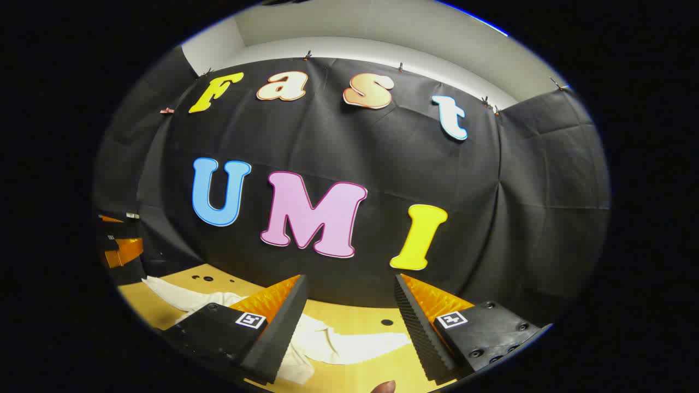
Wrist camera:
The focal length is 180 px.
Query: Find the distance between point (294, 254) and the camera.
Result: 61.3 centimeters
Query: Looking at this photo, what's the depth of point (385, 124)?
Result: 56.0 centimeters
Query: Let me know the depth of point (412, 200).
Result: 59.3 centimeters
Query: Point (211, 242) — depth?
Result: 60.2 centimeters
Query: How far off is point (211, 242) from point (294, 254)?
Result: 43.1 centimeters
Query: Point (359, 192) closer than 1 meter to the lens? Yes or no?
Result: yes
